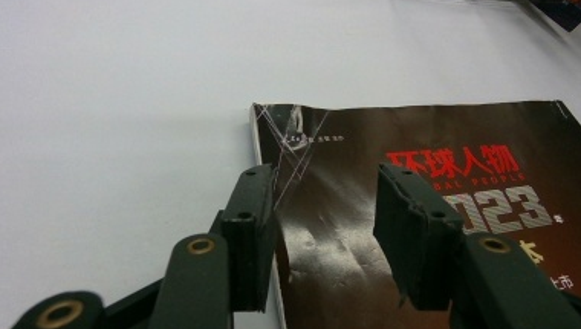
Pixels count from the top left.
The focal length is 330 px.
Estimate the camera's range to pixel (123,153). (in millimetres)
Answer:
~153 mm
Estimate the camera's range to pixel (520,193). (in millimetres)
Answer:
~170 mm
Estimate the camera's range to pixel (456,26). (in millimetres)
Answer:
~257 mm
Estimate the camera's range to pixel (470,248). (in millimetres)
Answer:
~65 mm
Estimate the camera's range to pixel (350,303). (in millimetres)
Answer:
~129 mm
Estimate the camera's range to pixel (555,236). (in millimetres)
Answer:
~160 mm
